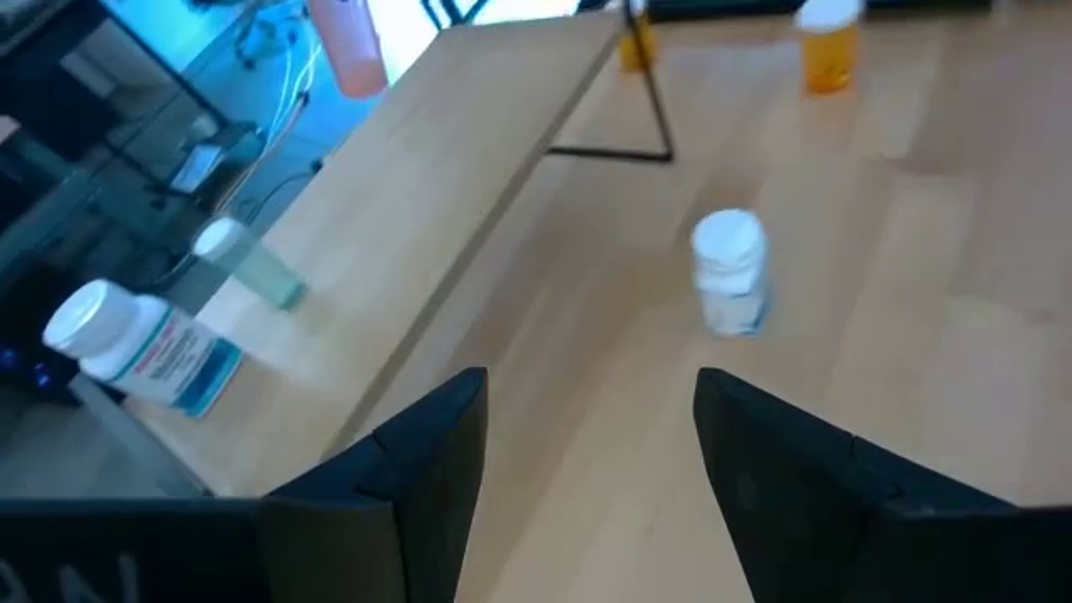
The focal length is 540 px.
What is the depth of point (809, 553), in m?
0.069
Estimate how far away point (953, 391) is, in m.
0.305
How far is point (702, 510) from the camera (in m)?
0.324
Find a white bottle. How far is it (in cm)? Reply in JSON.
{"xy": [143, 349], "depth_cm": 28.9}
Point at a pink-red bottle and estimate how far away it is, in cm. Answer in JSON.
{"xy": [344, 25], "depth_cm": 22.6}
